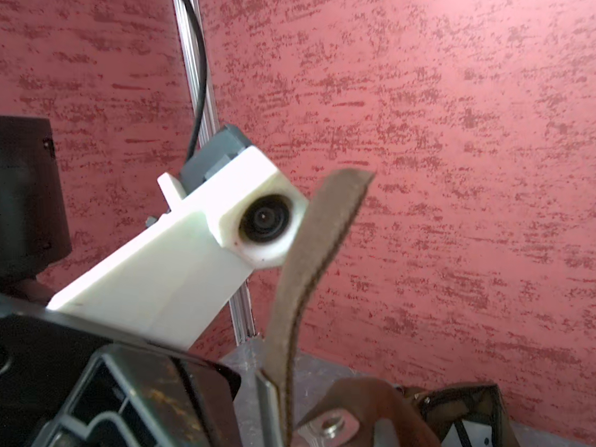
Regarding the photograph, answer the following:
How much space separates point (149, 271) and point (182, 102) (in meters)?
0.725

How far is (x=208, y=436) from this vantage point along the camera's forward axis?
10.6 cm

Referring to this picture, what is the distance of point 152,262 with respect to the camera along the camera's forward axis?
0.443 feet

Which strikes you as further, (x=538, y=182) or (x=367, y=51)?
(x=367, y=51)

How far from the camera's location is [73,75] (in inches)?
26.19

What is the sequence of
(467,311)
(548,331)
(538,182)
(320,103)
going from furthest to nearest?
1. (320,103)
2. (467,311)
3. (548,331)
4. (538,182)

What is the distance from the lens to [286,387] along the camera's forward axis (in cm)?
9.1

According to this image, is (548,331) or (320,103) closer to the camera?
(548,331)

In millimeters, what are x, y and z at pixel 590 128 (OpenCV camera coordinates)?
(336, -104, 357)

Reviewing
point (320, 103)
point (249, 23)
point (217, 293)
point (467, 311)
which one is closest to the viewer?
point (217, 293)

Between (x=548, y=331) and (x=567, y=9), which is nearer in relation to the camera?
(x=567, y=9)

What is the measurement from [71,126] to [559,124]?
72.2cm

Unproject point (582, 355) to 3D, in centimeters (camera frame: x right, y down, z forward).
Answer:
(38.5, 16.7, 41.2)

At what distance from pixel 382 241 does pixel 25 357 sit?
53.9cm

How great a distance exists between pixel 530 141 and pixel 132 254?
451 millimetres

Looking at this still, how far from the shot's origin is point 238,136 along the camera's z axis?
142 mm

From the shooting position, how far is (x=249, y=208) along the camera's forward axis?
129mm

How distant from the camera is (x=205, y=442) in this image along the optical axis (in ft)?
0.324

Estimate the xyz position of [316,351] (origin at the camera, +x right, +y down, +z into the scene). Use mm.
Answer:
(46, 264, 788)

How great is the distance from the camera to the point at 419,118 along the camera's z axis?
0.501 metres

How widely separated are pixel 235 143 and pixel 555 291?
1.556ft

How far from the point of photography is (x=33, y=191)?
0.170 m

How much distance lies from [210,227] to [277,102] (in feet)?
1.944
